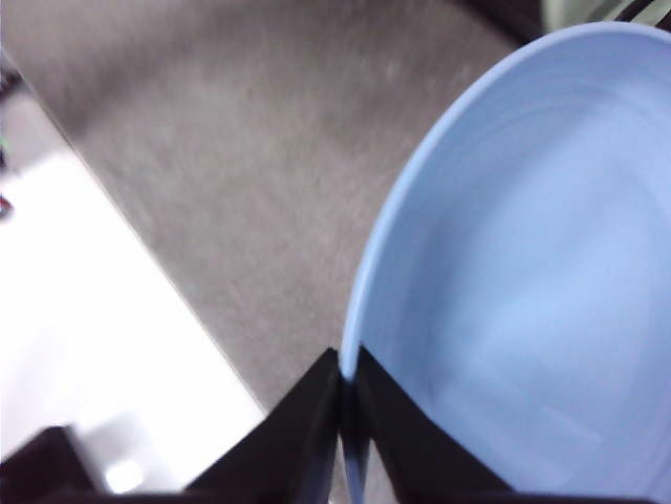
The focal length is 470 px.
proximity winner point column 29, row 137 vs point column 534, row 70 ... Point column 534, row 70.
depth of point column 431, row 488 ... 67 millimetres.
estimated 3D distance, point column 29, row 137 to point column 407, row 480 ... 497 millimetres.
dist point column 216, row 411 to point column 455, row 92 ... 312 millimetres.
point column 455, row 92 z-depth ... 393 millimetres.
closer one (point column 407, row 480, point column 216, row 411) ... Point column 407, row 480.
point column 404, row 86–point column 534, row 70 distance ... 267 millimetres.
depth at point column 404, row 86 ... 401 millimetres.
